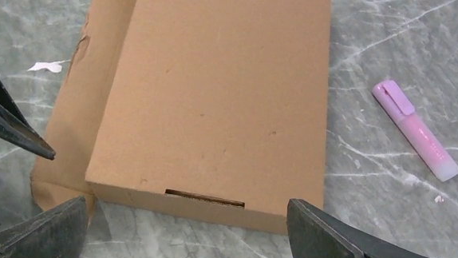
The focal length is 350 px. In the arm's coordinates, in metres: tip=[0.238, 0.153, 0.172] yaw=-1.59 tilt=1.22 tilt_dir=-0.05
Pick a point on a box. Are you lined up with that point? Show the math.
Box: at (204, 148)
Spot straight below the gripper: (178, 251)
Gap right in the picture ≈ 0.017 m
Gap up in the picture ≈ 0.071 m
Picture right, in the arm's axes = (cos(yaw), sin(yaw)) = (cos(-1.59), sin(-1.59)) = (-0.019, -1.000)
Picture up, in the arm's axes = (-sin(yaw), cos(yaw)) = (1.000, -0.019)
Move = gap right · picture right + gap up · picture up = 0.017 · (-0.019, -1.000) + 0.071 · (1.000, -0.019) = (0.071, -0.018) m
Target = tip + move = (0.238, 0.153) + (0.071, -0.018) = (0.309, 0.135) m
Distance to move = √(0.071² + (-0.018)²) = 0.073 m
Lined up (within 0.02 m)? 0.073 ≥ 0.02, so no
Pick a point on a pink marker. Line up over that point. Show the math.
Pink marker: at (387, 92)
Spot straight below the gripper: (178, 251)
Gap right in the picture ≈ 0.212 m
Gap up in the picture ≈ 0.161 m
Picture right, in the arm's axes = (cos(yaw), sin(yaw)) = (cos(-1.59), sin(-1.59)) = (-0.019, -1.000)
Picture up, in the arm's axes = (-sin(yaw), cos(yaw)) = (1.000, -0.019)
Move = gap right · picture right + gap up · picture up = 0.212 · (-0.019, -1.000) + 0.161 · (1.000, -0.019) = (0.157, -0.215) m
Target = tip + move = (0.238, 0.153) + (0.157, -0.215) = (0.395, -0.062) m
Distance to move = √(0.157² + (-0.215)²) = 0.266 m
Lined up before the move (within 0.02 m)? 0.266 ≥ 0.02, so no
